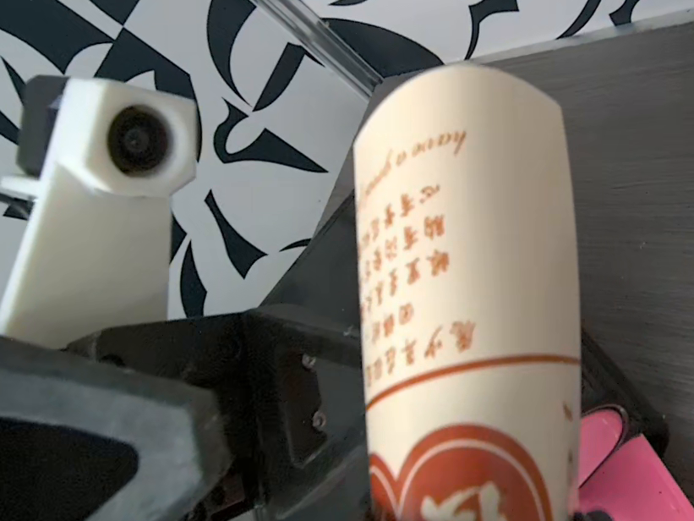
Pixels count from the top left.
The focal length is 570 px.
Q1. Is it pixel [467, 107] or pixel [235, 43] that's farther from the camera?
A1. Pixel [235, 43].

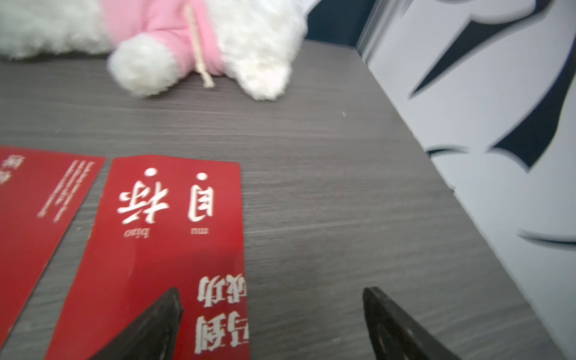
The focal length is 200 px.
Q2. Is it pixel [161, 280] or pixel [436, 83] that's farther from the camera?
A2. Pixel [436, 83].

